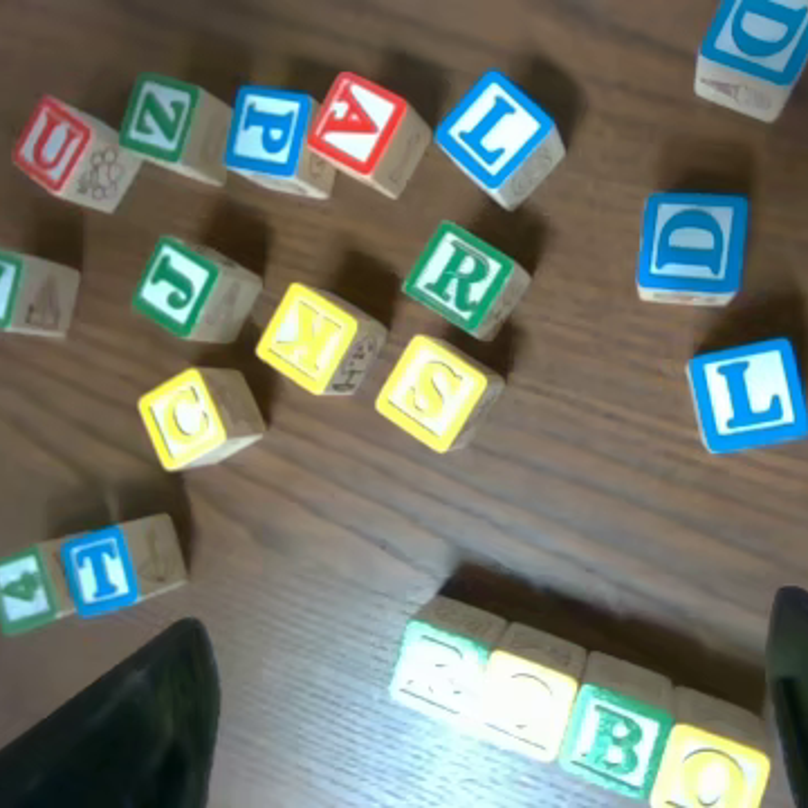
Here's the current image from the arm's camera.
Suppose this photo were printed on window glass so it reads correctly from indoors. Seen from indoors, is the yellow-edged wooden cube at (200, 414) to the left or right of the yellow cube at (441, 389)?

left

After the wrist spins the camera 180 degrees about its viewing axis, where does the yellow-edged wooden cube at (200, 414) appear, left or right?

right

